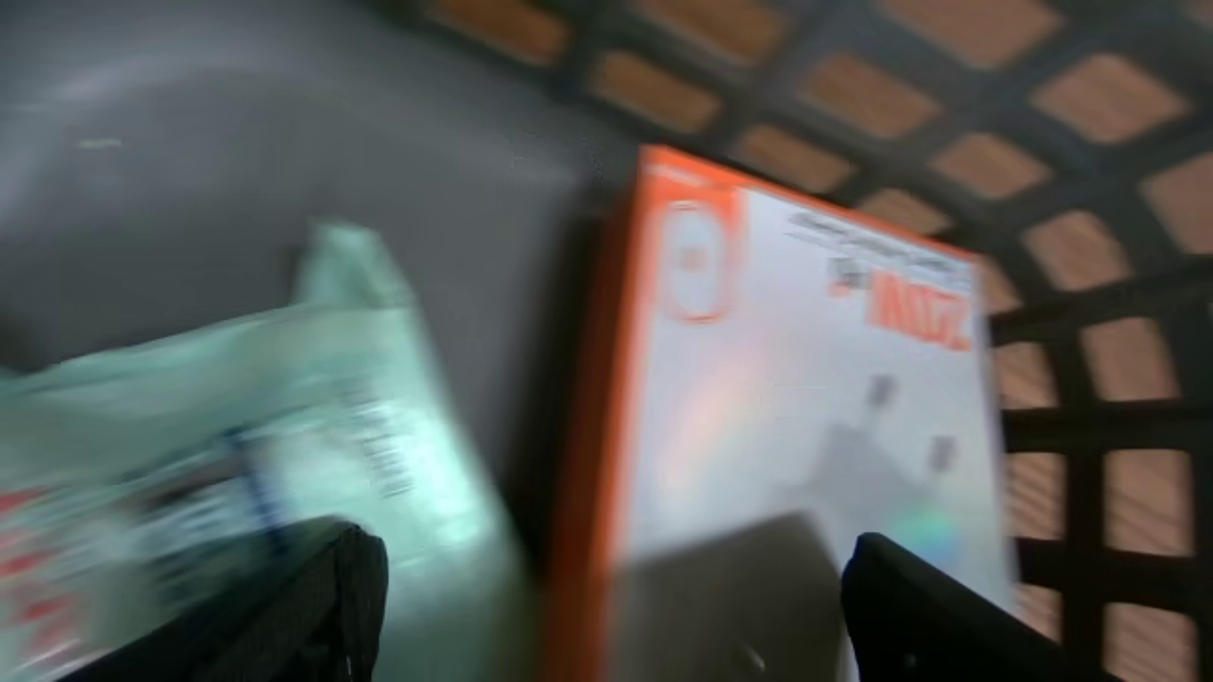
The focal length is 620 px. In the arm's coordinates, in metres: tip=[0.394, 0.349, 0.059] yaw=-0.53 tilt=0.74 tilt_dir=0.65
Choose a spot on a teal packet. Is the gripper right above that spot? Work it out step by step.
Teal packet: at (196, 442)
Spot straight below the gripper: (603, 560)
Offset right in the image ≈ -0.063 m
Offset up in the image ≈ 0.018 m
Image right, in the arm's axes = (cos(yaw), sin(yaw)) = (cos(-0.53), sin(-0.53)) = (0.863, -0.506)
Image up, in the arm's axes = (-sin(yaw), cos(yaw)) = (0.506, 0.863)
Move = offset right * image right + offset up * image up = -0.063 * (0.863, -0.506) + 0.018 * (0.506, 0.863) = (-0.045, 0.047) m
Target = tip + move = (0.394, 0.349) + (-0.045, 0.047) = (0.349, 0.396) m
Distance to move = sqrt((-0.045)^2 + 0.047^2) = 0.065 m
Lined up (within 0.02 m)? 0.065 >= 0.02, so no
